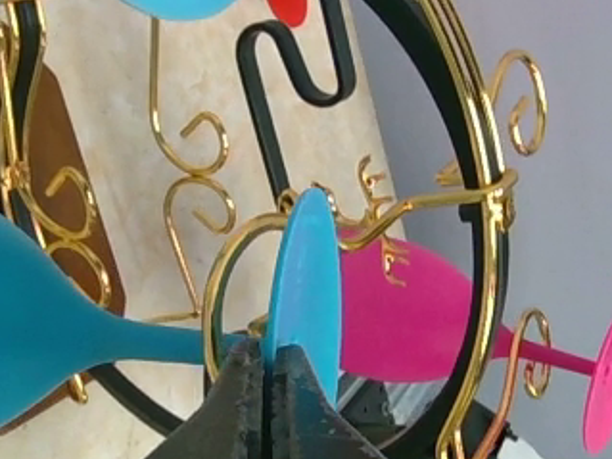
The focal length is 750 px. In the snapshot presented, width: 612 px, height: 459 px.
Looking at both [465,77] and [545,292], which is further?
[545,292]

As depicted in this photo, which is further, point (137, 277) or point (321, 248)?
point (137, 277)

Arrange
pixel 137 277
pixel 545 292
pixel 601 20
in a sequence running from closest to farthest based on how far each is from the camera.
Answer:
pixel 137 277 < pixel 601 20 < pixel 545 292

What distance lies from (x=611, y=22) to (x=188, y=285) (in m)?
0.50

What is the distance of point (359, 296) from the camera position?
39.7 cm

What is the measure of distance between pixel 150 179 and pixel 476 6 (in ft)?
1.47

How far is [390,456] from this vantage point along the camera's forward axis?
0.31m

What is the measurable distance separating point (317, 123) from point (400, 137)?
0.565 feet

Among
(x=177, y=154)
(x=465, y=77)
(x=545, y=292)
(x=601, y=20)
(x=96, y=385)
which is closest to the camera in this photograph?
(x=465, y=77)

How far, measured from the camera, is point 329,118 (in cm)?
75.7

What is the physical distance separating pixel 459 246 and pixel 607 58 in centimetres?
26.8

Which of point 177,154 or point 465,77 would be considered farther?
point 177,154

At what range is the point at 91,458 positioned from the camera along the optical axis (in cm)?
45.7

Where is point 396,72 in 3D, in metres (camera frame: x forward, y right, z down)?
(0.854, 0.100, -0.175)

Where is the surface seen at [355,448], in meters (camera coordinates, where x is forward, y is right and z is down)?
(0.092, 0.006, 0.027)

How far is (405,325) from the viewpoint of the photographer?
0.39 metres

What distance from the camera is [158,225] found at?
531 millimetres

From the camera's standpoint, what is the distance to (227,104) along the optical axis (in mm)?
616

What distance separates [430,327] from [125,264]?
0.22 meters

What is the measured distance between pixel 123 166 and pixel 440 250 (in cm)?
51.6

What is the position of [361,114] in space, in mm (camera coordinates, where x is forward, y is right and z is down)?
(821, 59, -123)

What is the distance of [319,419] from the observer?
102mm

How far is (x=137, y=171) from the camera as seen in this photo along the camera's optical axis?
20.45 inches
